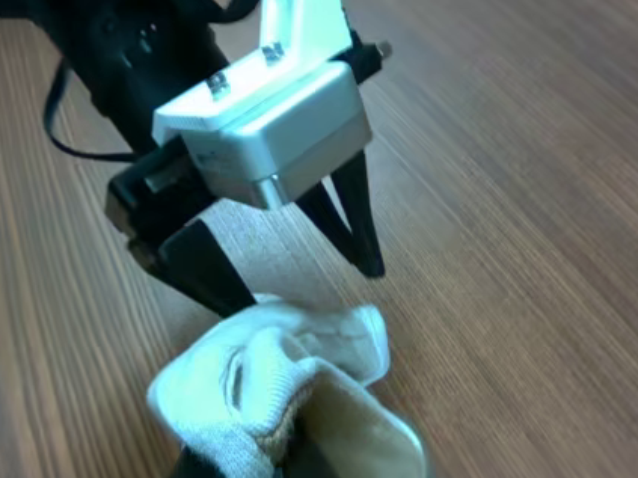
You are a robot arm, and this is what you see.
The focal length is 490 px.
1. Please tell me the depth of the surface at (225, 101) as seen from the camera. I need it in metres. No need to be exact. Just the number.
0.13
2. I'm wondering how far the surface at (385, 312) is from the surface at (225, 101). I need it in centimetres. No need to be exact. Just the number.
25
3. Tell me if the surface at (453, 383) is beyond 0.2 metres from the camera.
yes
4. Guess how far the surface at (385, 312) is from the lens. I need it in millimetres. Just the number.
356
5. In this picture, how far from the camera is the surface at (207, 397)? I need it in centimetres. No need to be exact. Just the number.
8
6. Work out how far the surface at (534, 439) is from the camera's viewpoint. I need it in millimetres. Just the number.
321
